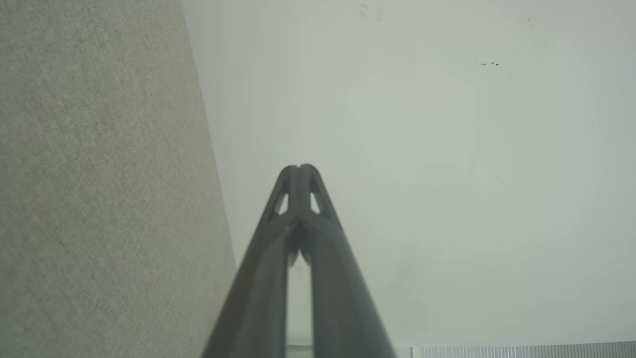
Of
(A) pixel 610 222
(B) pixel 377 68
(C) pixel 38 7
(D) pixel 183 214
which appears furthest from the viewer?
(A) pixel 610 222

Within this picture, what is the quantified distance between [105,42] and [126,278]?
16.9 centimetres

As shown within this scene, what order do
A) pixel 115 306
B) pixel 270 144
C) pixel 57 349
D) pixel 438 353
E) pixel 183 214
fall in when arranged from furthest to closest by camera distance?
pixel 438 353, pixel 270 144, pixel 183 214, pixel 115 306, pixel 57 349

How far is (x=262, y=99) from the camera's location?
0.595m

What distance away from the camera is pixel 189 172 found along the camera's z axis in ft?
1.065

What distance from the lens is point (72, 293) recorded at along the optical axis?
0.568 feet

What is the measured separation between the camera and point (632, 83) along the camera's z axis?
0.567 metres

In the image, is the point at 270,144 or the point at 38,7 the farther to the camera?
the point at 270,144

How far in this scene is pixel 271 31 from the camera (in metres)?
0.514

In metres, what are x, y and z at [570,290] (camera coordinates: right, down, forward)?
(0.774, 0.342, 0.934)

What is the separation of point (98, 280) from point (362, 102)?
1.706 ft

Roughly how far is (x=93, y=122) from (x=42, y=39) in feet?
0.176

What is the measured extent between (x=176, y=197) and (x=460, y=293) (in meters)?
0.984

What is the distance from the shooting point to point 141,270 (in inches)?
9.46

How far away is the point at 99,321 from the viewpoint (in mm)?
197

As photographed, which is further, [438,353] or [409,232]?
[438,353]

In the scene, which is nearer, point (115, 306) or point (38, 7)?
point (38, 7)

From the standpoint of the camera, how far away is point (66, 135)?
15.9 centimetres

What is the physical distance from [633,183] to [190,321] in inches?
38.29

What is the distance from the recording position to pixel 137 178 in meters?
0.228

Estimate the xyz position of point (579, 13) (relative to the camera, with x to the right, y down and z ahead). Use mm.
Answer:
(465, -292, 496)

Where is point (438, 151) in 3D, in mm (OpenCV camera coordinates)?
(271, -62, 677)

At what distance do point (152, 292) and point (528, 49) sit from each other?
691 mm
